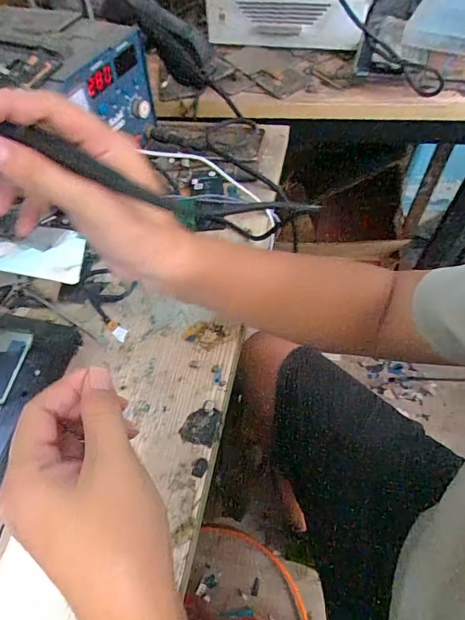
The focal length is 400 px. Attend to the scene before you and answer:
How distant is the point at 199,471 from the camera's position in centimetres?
31.6

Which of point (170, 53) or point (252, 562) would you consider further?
point (252, 562)

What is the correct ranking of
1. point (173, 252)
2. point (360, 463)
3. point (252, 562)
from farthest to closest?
point (252, 562) → point (360, 463) → point (173, 252)

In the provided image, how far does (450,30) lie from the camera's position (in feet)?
2.052

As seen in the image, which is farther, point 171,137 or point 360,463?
point 360,463

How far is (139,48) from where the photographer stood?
47.2 cm

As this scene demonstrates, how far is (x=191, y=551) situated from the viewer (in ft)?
0.933

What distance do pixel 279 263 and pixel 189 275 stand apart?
0.091 m

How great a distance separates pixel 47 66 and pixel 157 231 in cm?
25.9

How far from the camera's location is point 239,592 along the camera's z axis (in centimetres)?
85.9

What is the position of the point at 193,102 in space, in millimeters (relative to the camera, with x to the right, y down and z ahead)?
(-64, -321, 640)

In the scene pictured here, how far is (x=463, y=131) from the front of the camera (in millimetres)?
631

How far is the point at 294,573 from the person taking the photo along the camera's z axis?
34.78 inches

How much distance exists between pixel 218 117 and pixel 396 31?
0.284 meters

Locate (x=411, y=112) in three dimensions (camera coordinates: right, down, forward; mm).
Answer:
(249, -277, 610)

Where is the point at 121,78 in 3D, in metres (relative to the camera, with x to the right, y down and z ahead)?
(-0.129, -0.261, 0.460)

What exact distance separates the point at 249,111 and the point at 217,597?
967mm

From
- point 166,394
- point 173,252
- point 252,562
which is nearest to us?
point 173,252

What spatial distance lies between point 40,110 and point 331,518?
63.9cm

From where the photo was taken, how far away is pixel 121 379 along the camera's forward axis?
0.364m

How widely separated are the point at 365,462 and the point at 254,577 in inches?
19.21

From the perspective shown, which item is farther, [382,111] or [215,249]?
[382,111]

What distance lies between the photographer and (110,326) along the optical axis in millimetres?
396
